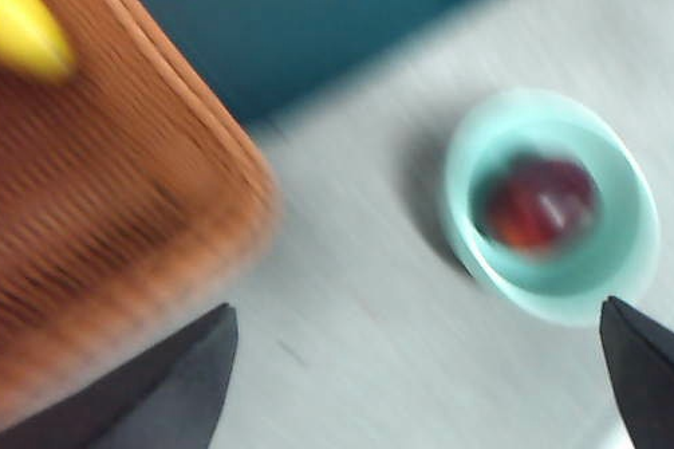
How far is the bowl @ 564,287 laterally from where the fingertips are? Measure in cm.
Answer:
It comes to 8.0 cm to the right.
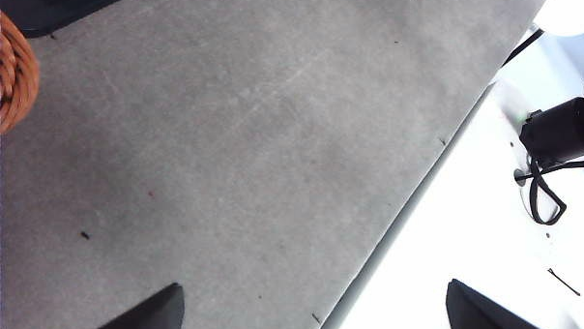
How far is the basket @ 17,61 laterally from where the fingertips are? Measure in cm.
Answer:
It comes to 13.5 cm to the left.
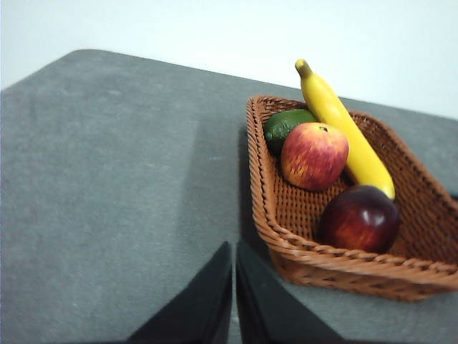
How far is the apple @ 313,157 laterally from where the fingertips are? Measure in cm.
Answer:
It comes to 7.9 cm to the right.
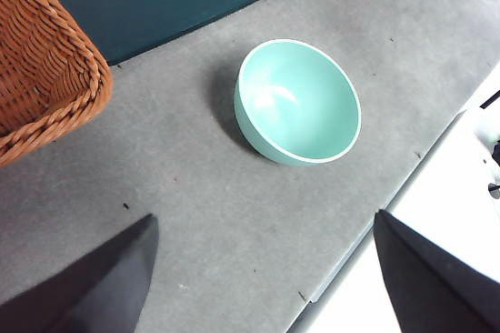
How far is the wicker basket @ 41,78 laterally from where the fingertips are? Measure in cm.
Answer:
It comes to 16.8 cm to the left.
